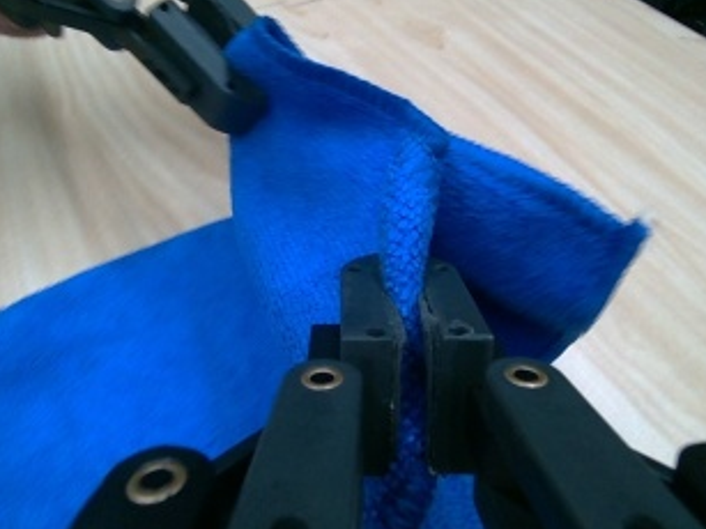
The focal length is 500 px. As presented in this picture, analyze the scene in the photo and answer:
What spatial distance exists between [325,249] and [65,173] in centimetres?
18.6

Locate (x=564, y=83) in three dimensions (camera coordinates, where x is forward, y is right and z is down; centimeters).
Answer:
(31.3, 13.4, -11.4)

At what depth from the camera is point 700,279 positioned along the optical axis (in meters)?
0.228

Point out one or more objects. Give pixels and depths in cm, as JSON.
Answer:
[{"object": "blue cloth", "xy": [155, 330], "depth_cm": 19.7}]

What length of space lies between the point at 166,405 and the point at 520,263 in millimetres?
135

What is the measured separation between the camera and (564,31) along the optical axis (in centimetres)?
35.2

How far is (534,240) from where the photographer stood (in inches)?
4.19

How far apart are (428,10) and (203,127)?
0.195 m

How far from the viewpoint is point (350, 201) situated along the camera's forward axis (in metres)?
0.128

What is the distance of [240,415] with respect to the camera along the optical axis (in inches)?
7.03

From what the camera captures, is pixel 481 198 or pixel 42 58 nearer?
pixel 481 198

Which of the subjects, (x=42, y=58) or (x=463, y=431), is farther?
(x=42, y=58)

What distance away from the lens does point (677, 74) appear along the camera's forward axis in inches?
12.89

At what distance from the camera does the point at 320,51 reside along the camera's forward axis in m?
0.317

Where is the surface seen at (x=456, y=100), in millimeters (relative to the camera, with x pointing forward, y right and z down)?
(297, 62, -98)

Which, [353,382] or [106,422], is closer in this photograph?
[353,382]

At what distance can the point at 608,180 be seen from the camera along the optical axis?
264 millimetres
